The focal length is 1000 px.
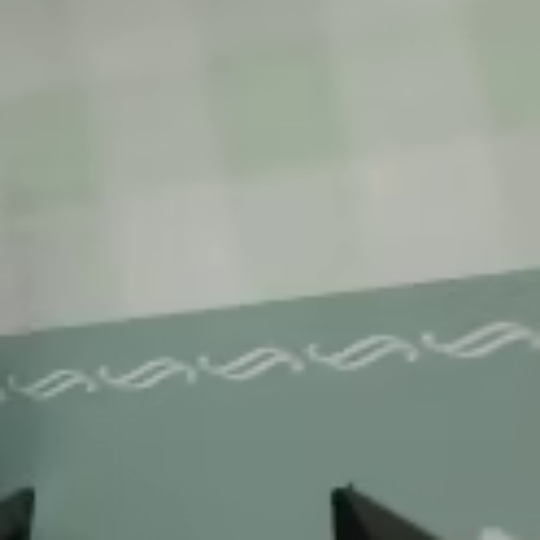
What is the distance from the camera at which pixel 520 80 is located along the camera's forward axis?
0.994ft

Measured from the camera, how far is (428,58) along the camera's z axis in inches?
12.14

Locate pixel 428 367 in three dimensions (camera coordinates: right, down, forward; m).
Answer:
(0.049, 0.030, 0.312)

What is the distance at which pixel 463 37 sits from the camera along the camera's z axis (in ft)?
1.004

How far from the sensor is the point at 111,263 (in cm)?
33.3

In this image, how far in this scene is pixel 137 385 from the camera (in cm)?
33.4

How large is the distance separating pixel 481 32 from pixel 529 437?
12.1 centimetres

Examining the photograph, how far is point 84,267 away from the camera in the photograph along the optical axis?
33.5 cm

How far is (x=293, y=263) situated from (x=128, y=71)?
0.274 feet

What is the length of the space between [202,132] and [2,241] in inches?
3.18

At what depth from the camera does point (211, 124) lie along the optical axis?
32.3cm

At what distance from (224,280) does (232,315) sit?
1.2 centimetres

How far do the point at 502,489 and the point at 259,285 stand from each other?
0.098 meters

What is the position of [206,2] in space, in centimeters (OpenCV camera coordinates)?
(-2.0, -8.5, 32.2)

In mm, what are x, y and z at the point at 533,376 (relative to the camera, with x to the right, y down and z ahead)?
(78, 32, 305)

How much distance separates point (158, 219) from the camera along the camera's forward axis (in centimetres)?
32.8

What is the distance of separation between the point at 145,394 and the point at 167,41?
117 millimetres

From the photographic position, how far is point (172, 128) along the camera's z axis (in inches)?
12.83
